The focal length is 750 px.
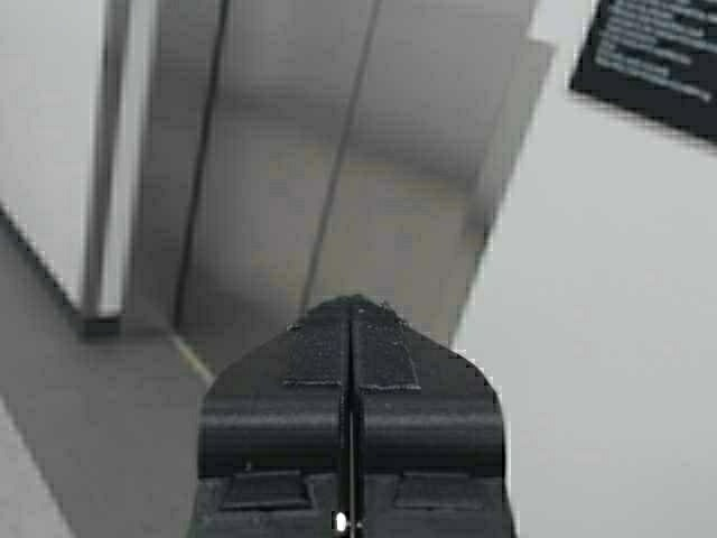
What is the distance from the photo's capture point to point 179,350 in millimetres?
2122

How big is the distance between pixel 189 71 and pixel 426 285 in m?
0.855

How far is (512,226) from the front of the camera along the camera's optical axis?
3.067ft

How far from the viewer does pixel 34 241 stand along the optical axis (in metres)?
2.231

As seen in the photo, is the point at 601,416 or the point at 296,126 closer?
the point at 601,416

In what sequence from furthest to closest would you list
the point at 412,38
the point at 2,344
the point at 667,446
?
the point at 2,344 → the point at 412,38 → the point at 667,446

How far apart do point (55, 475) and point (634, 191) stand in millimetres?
1342

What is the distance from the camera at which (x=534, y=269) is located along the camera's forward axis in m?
0.916

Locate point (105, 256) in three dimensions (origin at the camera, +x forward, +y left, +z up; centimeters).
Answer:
(197.3, 67.3, 8.0)

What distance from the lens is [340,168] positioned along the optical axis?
1.547 meters

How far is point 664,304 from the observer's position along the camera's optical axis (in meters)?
0.798

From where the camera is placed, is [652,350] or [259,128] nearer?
[652,350]

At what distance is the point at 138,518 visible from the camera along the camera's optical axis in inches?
61.27

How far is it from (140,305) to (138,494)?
61.9 centimetres

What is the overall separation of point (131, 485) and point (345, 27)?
1081 mm

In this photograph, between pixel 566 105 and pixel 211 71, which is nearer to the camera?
pixel 566 105

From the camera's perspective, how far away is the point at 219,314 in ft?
6.439

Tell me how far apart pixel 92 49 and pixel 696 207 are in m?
1.524

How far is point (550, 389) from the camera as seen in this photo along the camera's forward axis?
3.011ft

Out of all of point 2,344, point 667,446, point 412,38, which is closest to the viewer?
point 667,446

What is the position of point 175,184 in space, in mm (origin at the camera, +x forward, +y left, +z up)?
(1931, 477, 265)

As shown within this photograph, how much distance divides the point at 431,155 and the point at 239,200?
25.44 inches

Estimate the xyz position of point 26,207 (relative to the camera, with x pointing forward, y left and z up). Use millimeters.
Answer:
(2252, 1009, 237)
